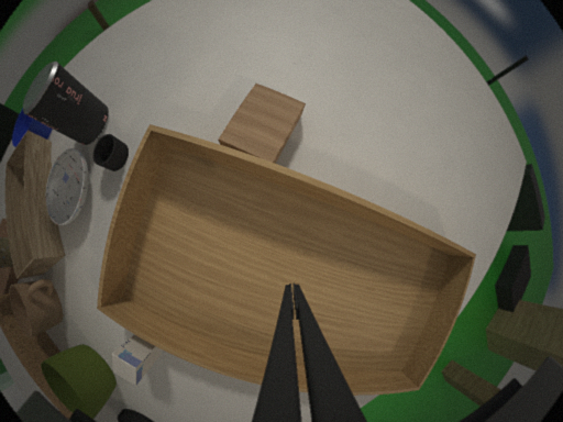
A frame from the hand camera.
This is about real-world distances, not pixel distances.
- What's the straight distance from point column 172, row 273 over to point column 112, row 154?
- Around 0.15 m.
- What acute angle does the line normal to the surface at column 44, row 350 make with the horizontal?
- Around 0 degrees.
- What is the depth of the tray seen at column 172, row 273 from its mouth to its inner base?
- Around 0.04 m.
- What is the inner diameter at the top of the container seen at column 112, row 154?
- Around 0.03 m.
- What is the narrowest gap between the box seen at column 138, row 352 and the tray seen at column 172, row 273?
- Around 0.02 m.
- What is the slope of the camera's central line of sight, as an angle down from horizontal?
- Around 83 degrees.
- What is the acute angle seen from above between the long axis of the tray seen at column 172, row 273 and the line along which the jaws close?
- Around 22 degrees.
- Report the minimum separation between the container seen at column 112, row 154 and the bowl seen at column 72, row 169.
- Around 0.02 m.
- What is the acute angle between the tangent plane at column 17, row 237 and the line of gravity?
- Around 0 degrees.
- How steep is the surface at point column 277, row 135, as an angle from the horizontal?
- Around 0 degrees.
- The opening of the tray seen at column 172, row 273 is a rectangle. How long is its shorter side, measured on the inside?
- Around 0.18 m.
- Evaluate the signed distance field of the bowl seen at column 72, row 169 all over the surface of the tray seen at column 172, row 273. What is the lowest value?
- Around 0.08 m.
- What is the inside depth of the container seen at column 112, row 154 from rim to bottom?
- Around 0.03 m.
